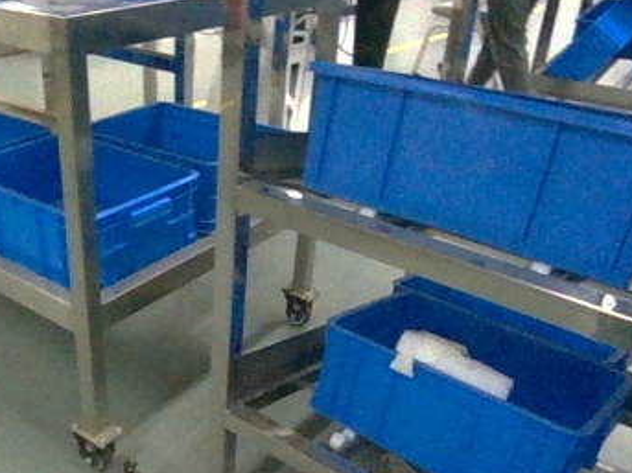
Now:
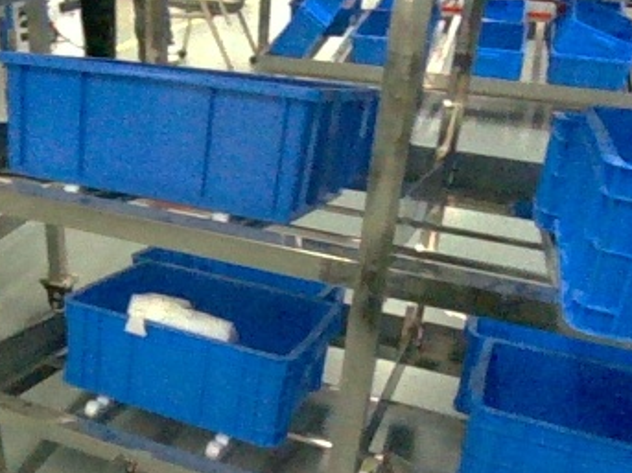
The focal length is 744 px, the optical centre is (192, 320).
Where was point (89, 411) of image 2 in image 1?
[334, 443]
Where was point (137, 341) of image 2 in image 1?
[401, 381]
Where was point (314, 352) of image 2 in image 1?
[604, 429]
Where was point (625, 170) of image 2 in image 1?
out of view
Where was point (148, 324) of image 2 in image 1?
[417, 366]
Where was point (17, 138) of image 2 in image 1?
[318, 153]
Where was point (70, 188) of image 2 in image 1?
[367, 212]
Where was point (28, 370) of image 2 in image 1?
[271, 386]
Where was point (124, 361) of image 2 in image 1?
[381, 399]
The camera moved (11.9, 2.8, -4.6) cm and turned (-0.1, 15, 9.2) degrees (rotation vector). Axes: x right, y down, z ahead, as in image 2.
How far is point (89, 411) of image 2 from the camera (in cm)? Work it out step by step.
In image 1: (334, 443)
Lens distortion: small
Corrected for the turn = (334, 443) rotated by (0.1, -15, -9.2) degrees = (156, 431)
Shift in x = 156 - 89 = 67 px
Pixels from centre = 156 - 192 = -36 px
Depth = (focal length × move right - pixels from centre × move ahead) / shift = (744 × 11.9 - (-36) × (-4.6)) / 67 = (8853.6 - 165.6) / 67 = 8688 / 67 = 129.7 cm
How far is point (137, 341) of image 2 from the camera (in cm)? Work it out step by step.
In image 1: (401, 381)
Lens distortion: small
Corrected for the turn = (401, 381) rotated by (0.1, -15, -9.2) degrees = (208, 360)
Shift in x = 208 - 137 = 71 px
Pixels from centre = 208 - 192 = 16 px
Depth = (focal length × move right - pixels from centre × move ahead) / shift = (744 × 11.9 - 16 × (-4.6)) / 71 = (8853.6 - (-73.6)) / 71 = 8927.2 / 71 = 125.7 cm
